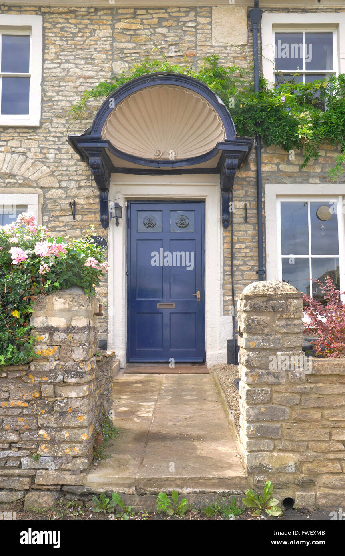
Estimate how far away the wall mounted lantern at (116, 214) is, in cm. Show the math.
Edges: (116, 202), (116, 225)
True size ≈ 35.6 cm
Size in the image = 225 − 202 = 23 px
Focal length ≈ 390 px
Depth = focal length × true size ÷ size in the image = 390 × 35.6 ÷ 23 = 603.7 cm
